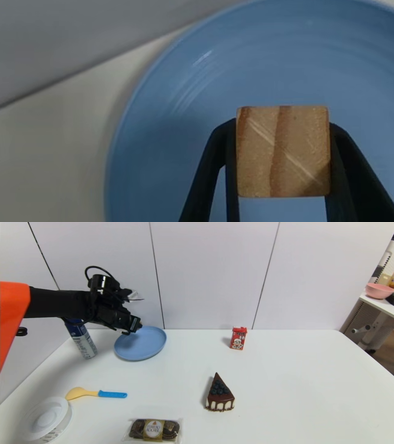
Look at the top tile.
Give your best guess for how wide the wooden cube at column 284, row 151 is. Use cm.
Roughly 2.7 centimetres.
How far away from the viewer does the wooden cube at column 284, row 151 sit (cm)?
11.0 centimetres.
